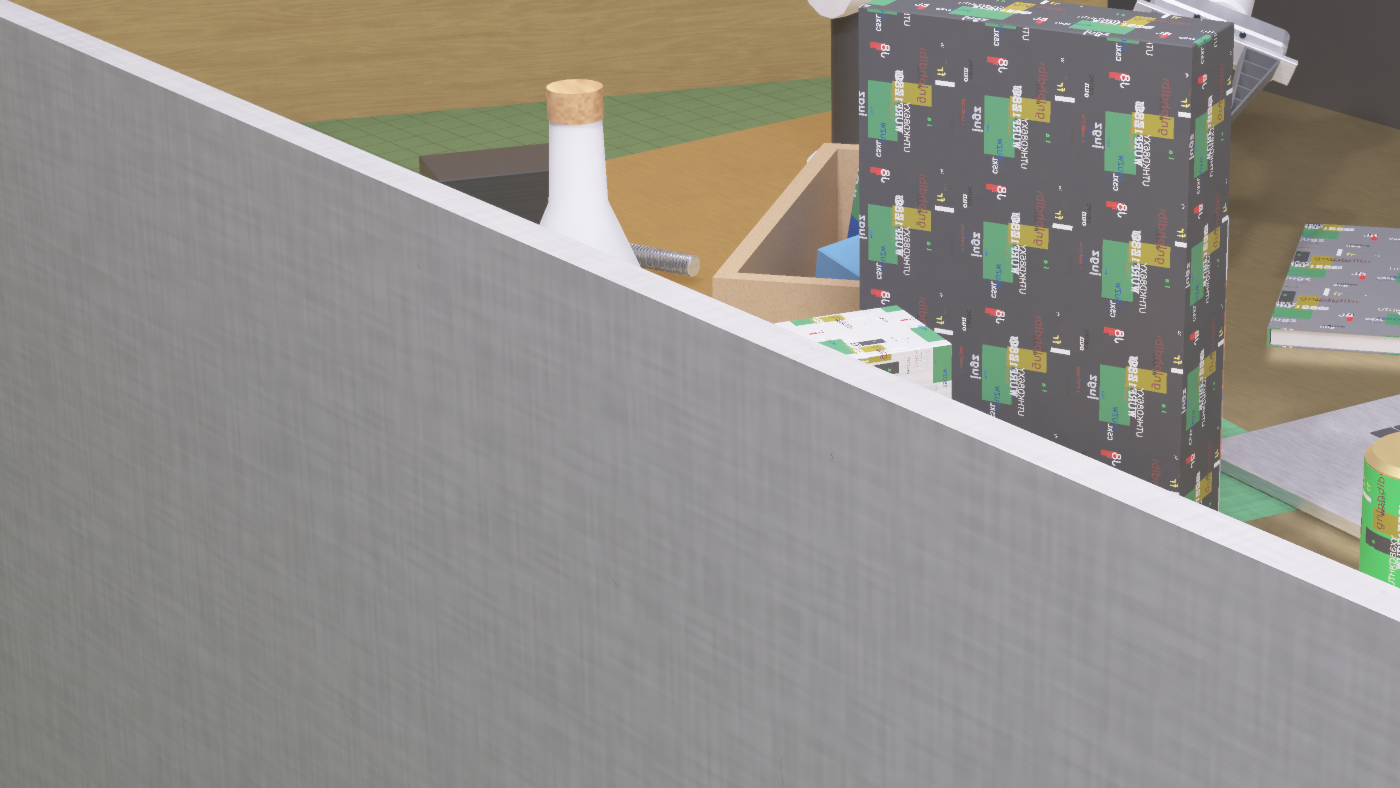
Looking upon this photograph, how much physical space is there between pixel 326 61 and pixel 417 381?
3.962 metres

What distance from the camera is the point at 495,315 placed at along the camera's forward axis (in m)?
1.572

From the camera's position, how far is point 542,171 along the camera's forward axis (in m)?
2.442

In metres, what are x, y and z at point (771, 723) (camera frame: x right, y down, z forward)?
(0.030, 0.138, 1.460)

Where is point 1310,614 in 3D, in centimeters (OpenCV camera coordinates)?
(20.5, 7.4, 117.3)

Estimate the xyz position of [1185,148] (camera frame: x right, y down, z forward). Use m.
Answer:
(0.260, -0.131, 1.865)

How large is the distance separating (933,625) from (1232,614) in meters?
0.173

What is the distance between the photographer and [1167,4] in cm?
241.7

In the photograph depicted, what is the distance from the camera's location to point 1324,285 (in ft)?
7.936

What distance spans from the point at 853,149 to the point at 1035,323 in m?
0.457

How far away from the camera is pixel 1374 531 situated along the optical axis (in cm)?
185.4

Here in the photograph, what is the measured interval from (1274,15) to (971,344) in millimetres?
1041

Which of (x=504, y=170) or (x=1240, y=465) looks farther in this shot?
(x=504, y=170)

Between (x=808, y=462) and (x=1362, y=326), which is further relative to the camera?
(x=1362, y=326)

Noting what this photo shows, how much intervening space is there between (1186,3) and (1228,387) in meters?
0.305

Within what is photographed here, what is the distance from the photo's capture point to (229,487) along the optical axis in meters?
1.839

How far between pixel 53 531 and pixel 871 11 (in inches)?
22.39

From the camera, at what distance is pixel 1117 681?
1.265 m

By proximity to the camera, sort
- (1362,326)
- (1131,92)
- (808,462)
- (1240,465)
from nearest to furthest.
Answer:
1. (808,462)
2. (1131,92)
3. (1240,465)
4. (1362,326)

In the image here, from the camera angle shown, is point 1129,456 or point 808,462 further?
point 1129,456

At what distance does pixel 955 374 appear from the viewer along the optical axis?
1.983 metres

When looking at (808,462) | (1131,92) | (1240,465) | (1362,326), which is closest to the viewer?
(808,462)

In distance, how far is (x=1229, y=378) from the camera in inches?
90.00
